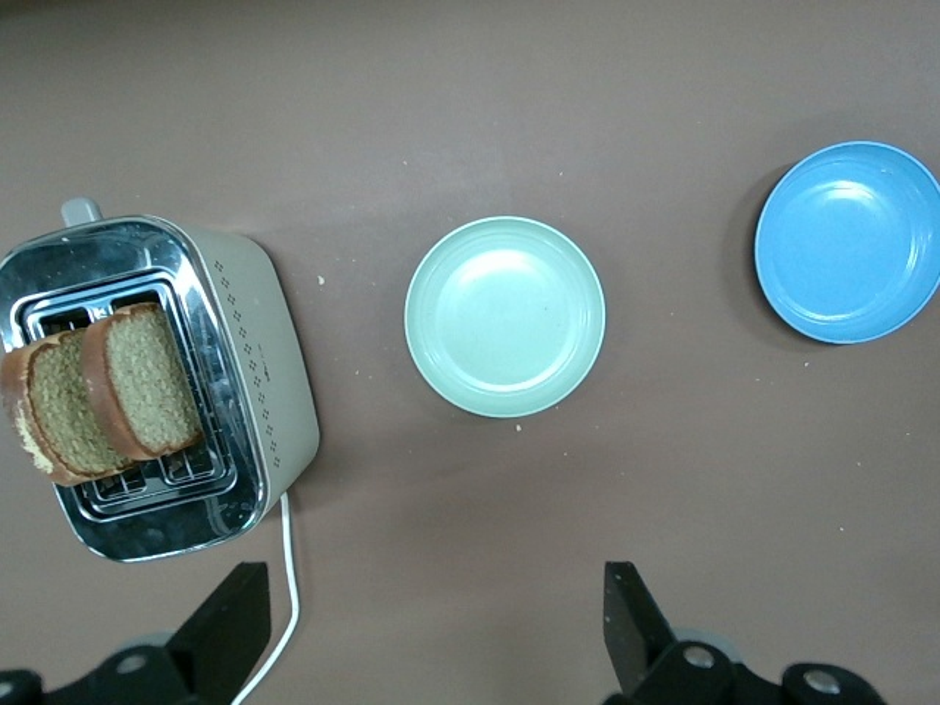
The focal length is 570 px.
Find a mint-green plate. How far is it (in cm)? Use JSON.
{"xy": [504, 304], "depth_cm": 57.9}
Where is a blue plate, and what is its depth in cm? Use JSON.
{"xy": [846, 256], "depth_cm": 57.7}
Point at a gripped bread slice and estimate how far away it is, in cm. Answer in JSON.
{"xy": [141, 400], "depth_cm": 38.1}
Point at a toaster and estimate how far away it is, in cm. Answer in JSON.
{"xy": [197, 498], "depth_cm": 41.9}
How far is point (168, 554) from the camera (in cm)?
42.4
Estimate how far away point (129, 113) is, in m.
0.554
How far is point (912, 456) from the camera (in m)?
0.614
